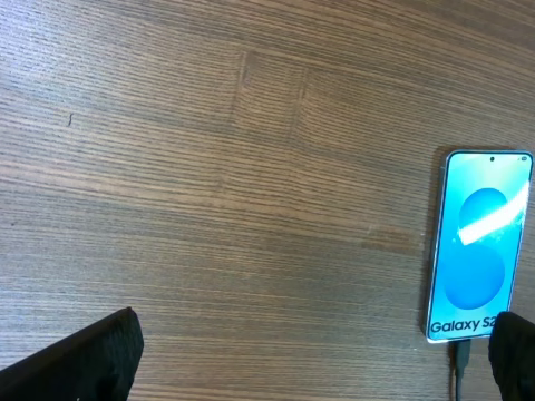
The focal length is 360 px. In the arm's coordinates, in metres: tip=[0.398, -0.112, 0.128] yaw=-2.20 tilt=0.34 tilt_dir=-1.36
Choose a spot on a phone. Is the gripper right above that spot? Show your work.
Phone: at (488, 174)
Going straight down, the gripper lands at: (268, 210)
Gap right in the image ≈ 0.152 m
Gap up in the image ≈ 0.021 m
Image right, in the arm's axes = (cos(yaw), sin(yaw)) = (cos(-2.20), sin(-2.20)) = (-0.589, -0.808)
Image up, in the arm's axes = (-sin(yaw), cos(yaw)) = (0.808, -0.589)
Move = gap right × image right + gap up × image up = 0.152 × (-0.589, -0.808) + 0.021 × (0.808, -0.589) = (-0.073, -0.135) m
Target = tip + move = (0.398, -0.112) + (-0.073, -0.135) = (0.325, -0.247) m
Distance to move = √((-0.073)² + (-0.135)²) = 0.153 m
Lined up (within 0.02 m)? 0.153 ≥ 0.02, so no
